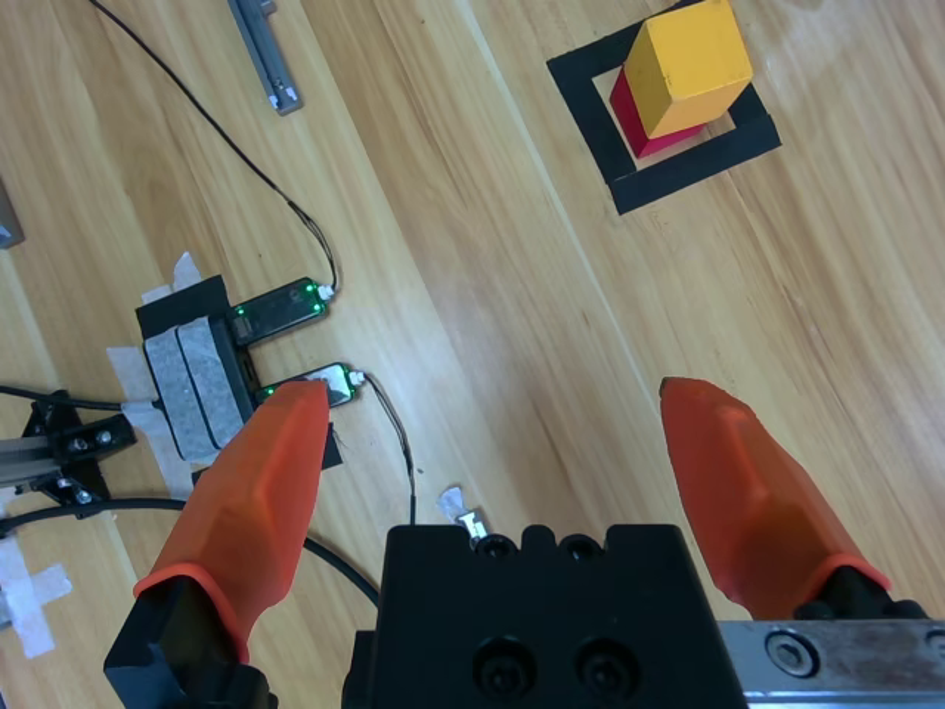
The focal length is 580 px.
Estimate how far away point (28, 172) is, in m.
0.349
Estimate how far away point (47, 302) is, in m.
0.346
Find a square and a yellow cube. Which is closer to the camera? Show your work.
Square: pixel (635, 188), depth ≈ 33.4 cm
Yellow cube: pixel (687, 67), depth ≈ 25.6 cm
Depths: 25.6 < 33.4
Closer to the camera: yellow cube
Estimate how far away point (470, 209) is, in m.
0.338
